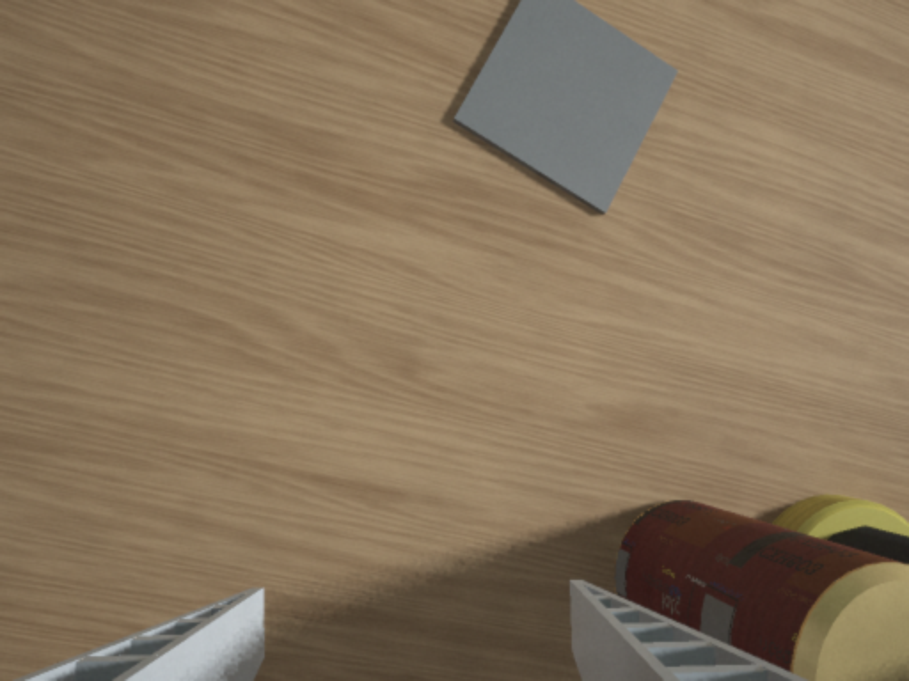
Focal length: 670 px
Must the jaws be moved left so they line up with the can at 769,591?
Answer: no
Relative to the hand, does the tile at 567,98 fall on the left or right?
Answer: right
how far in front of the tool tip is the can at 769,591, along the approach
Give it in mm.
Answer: 51 mm
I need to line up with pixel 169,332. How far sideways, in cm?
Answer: 10.7 cm to the left
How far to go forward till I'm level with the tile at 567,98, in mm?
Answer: 144 mm
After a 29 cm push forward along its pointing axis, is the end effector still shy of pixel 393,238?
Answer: no
